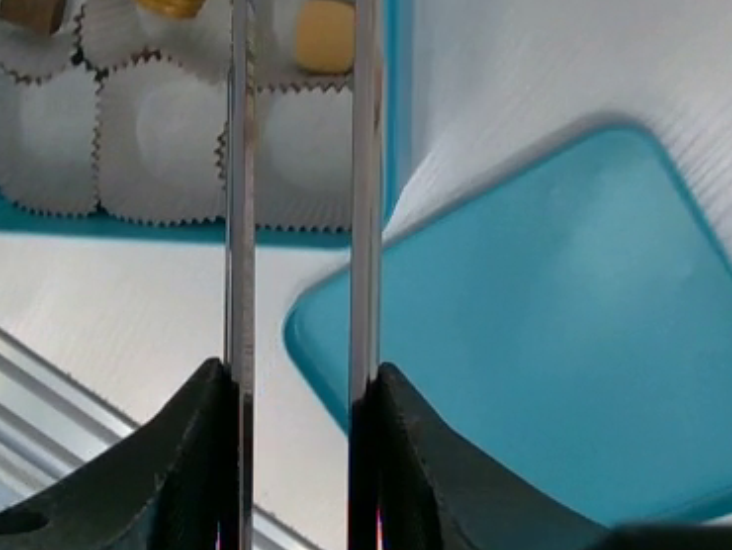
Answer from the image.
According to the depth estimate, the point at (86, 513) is 7.3 cm from the camera.
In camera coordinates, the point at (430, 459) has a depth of 9.4 cm.
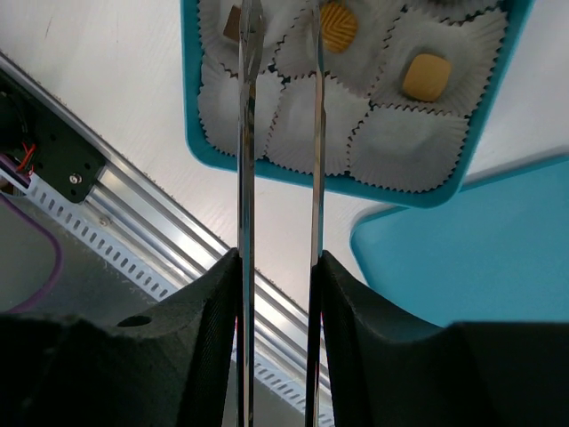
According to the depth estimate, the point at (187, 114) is 23.2 cm from the camera.
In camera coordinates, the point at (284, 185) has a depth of 30.2 cm.
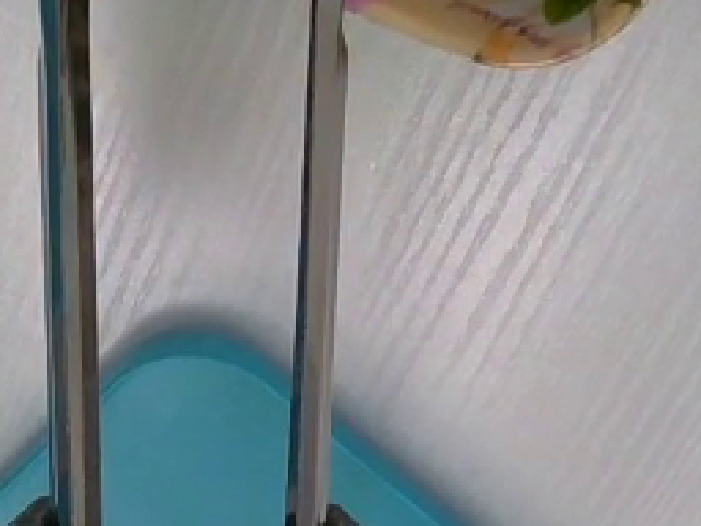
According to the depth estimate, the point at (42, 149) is 20.6 cm from the camera.
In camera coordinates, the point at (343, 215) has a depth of 21.7 cm.
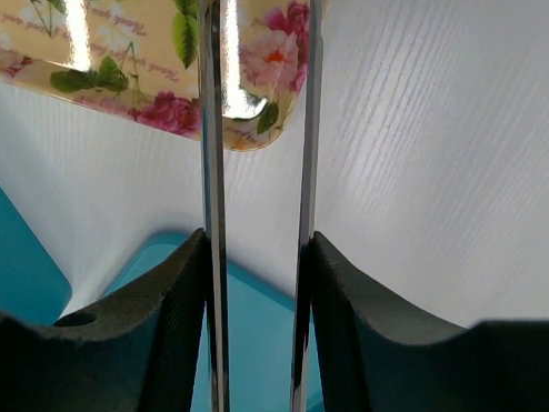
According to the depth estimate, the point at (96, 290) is 29.5 cm from the camera.
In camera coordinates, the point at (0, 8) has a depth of 19.6 cm.
